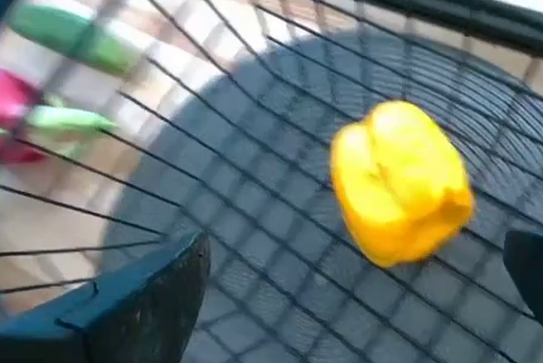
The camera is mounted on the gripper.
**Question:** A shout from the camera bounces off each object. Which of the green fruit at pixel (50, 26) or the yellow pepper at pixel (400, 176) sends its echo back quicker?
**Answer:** the yellow pepper

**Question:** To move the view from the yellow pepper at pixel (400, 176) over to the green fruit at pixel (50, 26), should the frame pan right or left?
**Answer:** left

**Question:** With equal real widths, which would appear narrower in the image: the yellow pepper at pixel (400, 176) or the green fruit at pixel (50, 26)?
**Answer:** the green fruit

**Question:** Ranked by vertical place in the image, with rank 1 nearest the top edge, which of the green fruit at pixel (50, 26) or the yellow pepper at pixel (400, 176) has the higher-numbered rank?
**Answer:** the yellow pepper

